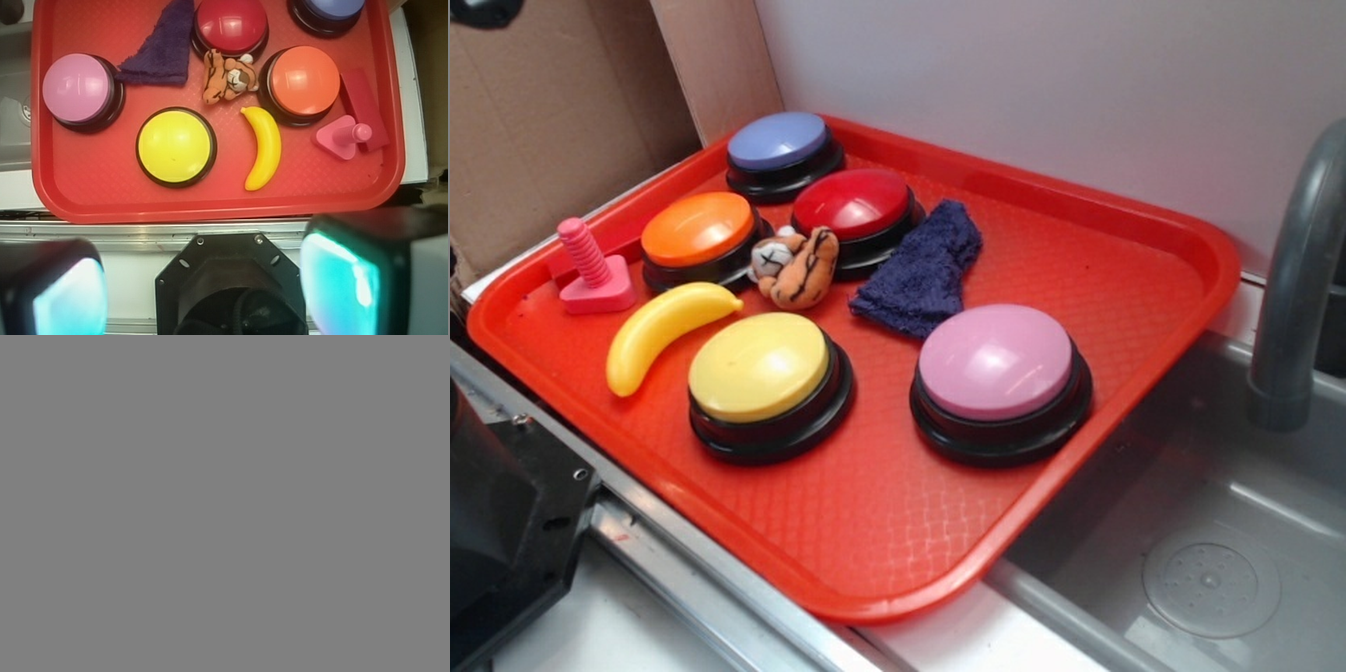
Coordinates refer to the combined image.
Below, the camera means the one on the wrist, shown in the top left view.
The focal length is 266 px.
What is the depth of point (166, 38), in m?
0.28
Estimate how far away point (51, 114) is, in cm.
28.7
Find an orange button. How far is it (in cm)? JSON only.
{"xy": [305, 81], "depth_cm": 25.9}
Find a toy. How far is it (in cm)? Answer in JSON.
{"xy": [226, 78], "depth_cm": 26.6}
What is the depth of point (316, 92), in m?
0.26
